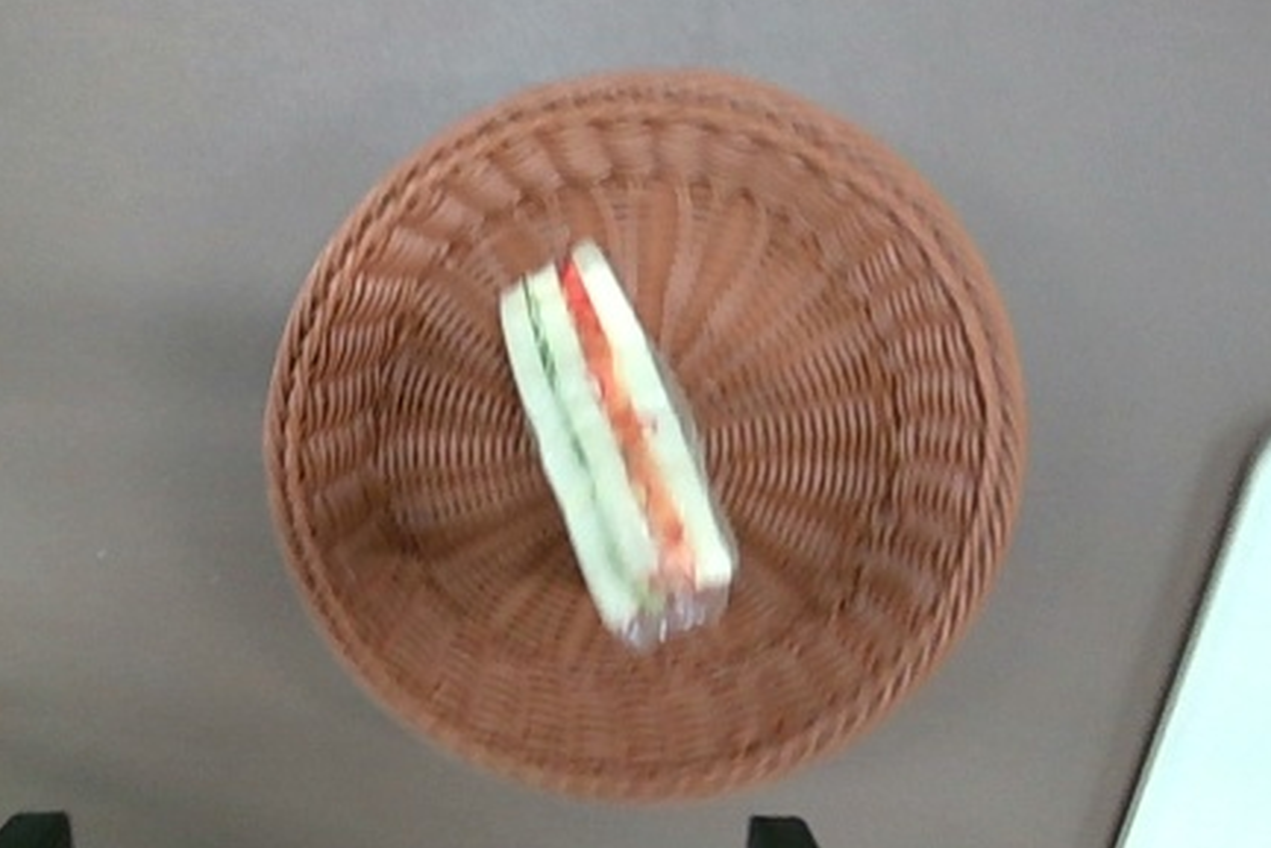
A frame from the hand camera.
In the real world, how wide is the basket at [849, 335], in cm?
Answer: That'd be about 29.0 centimeters.
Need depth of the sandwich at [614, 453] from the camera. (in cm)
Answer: 39.8 centimeters or so.
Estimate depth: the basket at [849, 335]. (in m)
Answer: Depth: 0.468 meters.
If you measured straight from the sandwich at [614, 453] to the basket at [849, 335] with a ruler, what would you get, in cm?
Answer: About 13.4 centimeters, straight-line.
